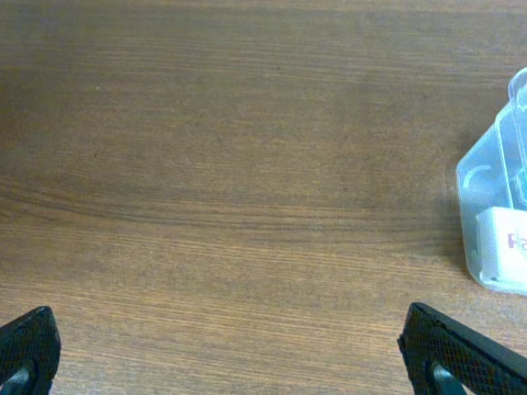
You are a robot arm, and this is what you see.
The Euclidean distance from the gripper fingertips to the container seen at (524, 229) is 0.259 meters.
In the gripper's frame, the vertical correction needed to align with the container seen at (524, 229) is 0.058 meters down.
